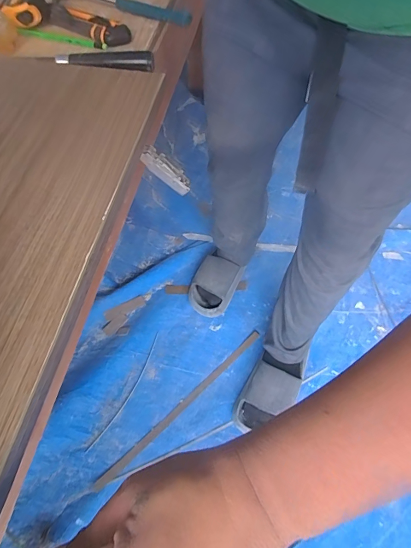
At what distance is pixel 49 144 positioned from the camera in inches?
13.82

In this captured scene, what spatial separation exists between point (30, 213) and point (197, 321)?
2.271 ft

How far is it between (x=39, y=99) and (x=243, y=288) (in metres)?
0.736

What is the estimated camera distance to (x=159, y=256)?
1064 millimetres

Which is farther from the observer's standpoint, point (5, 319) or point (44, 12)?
point (44, 12)

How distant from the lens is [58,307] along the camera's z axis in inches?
10.01

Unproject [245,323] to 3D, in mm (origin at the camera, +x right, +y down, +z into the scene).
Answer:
(108, 132, 962)

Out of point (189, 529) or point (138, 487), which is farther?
point (138, 487)

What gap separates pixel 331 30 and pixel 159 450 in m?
0.809

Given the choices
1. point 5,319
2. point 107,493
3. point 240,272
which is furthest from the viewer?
point 240,272

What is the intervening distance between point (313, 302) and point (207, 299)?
343mm

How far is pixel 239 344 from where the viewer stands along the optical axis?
3.037ft

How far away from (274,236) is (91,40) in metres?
0.792

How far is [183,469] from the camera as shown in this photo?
192 millimetres

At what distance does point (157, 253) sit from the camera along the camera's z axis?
106.9 cm

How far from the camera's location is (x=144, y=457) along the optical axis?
30.85 inches

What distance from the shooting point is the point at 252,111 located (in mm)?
533

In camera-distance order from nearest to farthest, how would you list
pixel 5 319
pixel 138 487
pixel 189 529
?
pixel 189 529
pixel 138 487
pixel 5 319

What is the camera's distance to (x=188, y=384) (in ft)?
2.832

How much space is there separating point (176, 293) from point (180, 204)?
32.7 cm

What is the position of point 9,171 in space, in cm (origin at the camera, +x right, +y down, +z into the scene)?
(-18.1, -9.5, 32.9)

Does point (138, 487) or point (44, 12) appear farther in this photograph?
point (44, 12)

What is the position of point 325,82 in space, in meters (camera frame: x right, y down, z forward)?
(0.140, -0.224, 0.417)
